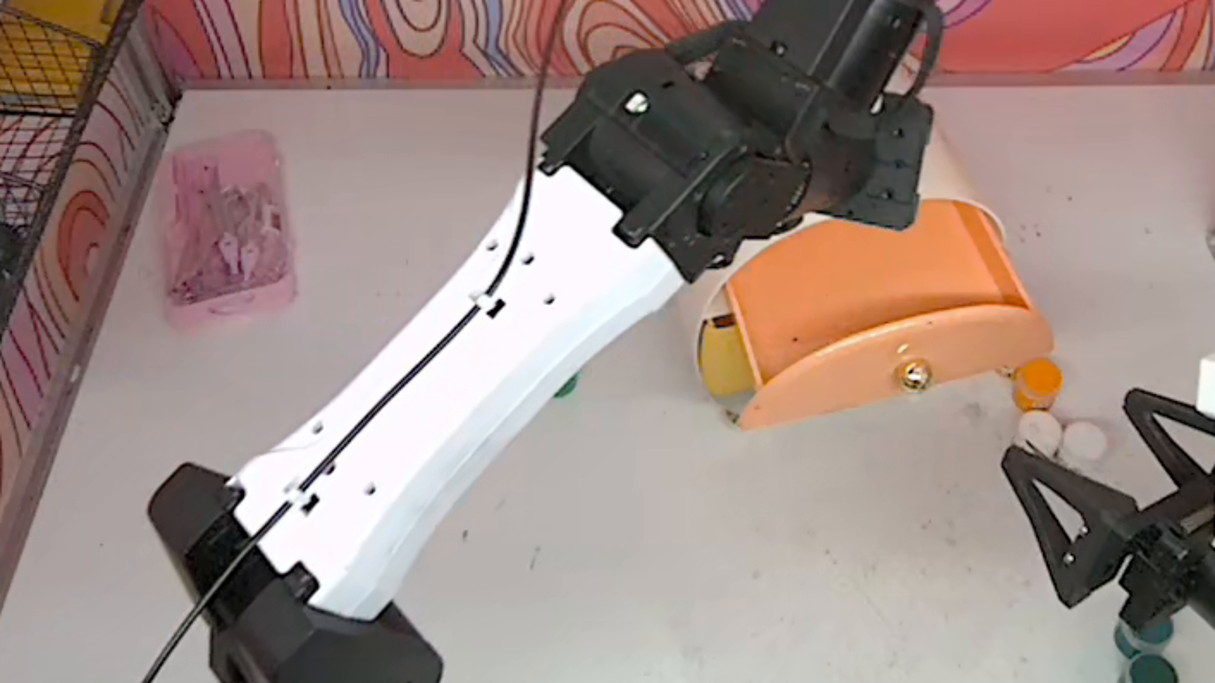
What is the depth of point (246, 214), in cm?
111.2
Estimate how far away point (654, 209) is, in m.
0.467
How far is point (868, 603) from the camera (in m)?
0.905
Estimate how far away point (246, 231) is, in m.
1.102
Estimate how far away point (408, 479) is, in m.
0.454
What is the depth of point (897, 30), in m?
0.527
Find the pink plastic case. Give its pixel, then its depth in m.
(224, 234), 1.091 m
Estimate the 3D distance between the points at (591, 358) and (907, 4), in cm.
19.4
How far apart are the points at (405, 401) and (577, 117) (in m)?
0.126
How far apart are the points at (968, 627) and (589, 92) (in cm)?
56.7
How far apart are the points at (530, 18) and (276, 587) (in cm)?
82.3
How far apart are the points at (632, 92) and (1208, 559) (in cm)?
36.2
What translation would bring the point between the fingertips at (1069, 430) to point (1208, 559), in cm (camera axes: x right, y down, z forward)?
4.2, 4.6, -8.6
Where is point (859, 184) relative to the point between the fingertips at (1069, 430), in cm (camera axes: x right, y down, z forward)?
-12.4, -13.4, -7.4
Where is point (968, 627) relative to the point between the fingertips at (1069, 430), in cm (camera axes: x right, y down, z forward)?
-1.3, 17.6, 20.5
